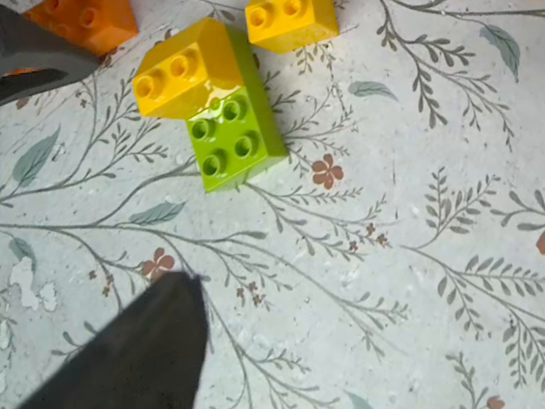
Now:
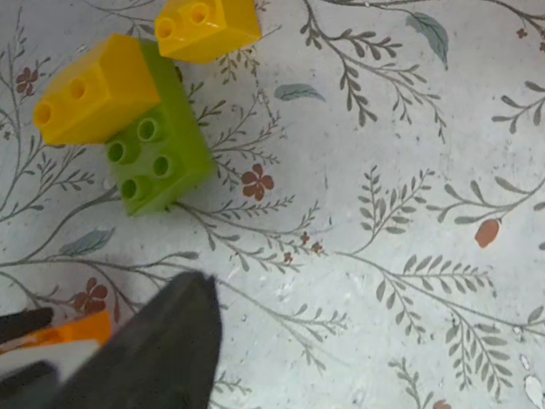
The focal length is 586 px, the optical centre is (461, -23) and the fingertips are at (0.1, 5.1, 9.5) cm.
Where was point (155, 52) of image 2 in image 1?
[242, 38]
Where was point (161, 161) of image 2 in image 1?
[243, 143]
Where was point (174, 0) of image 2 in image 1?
out of view
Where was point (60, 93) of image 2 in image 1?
[162, 68]
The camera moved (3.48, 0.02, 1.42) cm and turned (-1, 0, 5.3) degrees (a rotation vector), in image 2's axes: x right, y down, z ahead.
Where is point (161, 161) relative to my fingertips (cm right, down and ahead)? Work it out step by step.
Match in image 1: (243, 143)
Lens distortion: small
Without the rotation = (243, 143) rotated by (1, 0, -5.3) degrees = (260, 151)
Disparity in x = 260 − 161 = 99 px
Pixels from centre = 260 − 461 = -201 px
Depth = (focal length × move right − pixels from centre × move ahead) ÷ disparity = (586 × 3.48 − (-201) × 1.42) ÷ 99 = (2039.28 − (-285.42)) ÷ 99 = 2324.7 ÷ 99 = 23.5 cm
Right of the camera ≈ -12.1 cm
Down from the camera ≈ 6.9 cm
From the fingertips = (right, down, depth) − fingertips = (-12.1, 6.9, 23.5) − (0.1, 5.1, 9.5) = (-12.2, 1.8, 14.0) cm
Between the fingers? no
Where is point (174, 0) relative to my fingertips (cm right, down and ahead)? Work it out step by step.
Match in image 1: out of view, so can't triangulate
Depth by eye ≈ 25.9 cm
Right of the camera = (x − centre x) × depth ÷ focal length = (174 − 461) × 25.9 ÷ 586 = -12.7 cm
Down from the camera = (y − centre y) × depth ÷ focal length = (0 − (-23)) × 25.9 ÷ 586 = 1.0 cm
From the fingertips = (right, down, depth) − fingertips = (-12.7, 1.0, 25.9) − (0.1, 5.1, 9.5) = (-12.8, -4.1, 16.4) cm
Between the fingers? no
